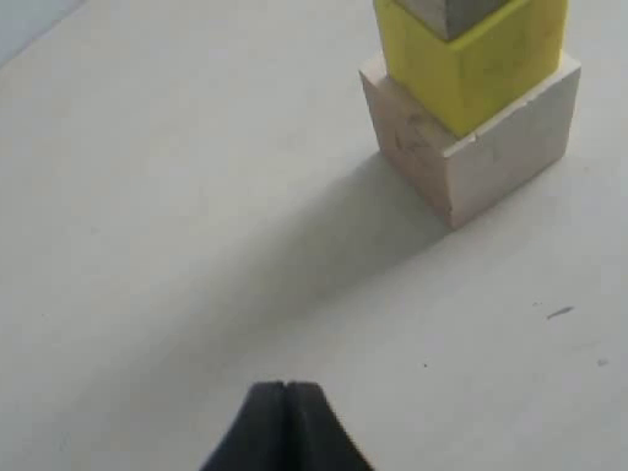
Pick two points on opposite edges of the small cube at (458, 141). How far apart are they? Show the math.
Actual span: about 10.9 cm
Edges: (378, 141), (567, 141)
Apparent span = 567 - 378 = 189 px
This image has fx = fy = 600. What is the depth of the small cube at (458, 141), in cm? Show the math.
Depth = focal length * actual span / apparent span = 600 * 10.9 / 189 = 34.6 cm
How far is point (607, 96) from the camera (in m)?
0.371
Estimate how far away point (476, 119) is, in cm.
29.3
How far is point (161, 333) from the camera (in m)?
0.401
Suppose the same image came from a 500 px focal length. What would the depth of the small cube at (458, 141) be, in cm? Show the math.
Depth = focal length * actual span / apparent span = 500 * 10.9 / 189 = 28.8 cm
